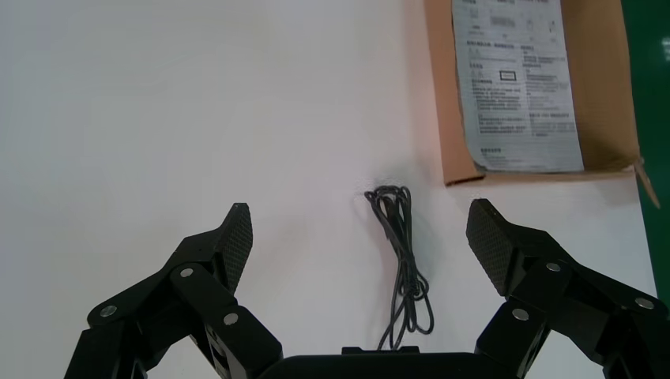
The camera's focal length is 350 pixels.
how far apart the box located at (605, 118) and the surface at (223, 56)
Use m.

0.38 m

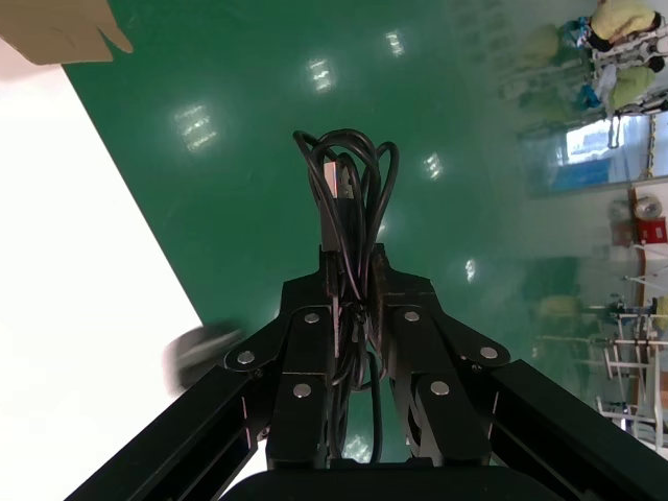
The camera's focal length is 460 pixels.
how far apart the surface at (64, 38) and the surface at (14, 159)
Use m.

0.12 m

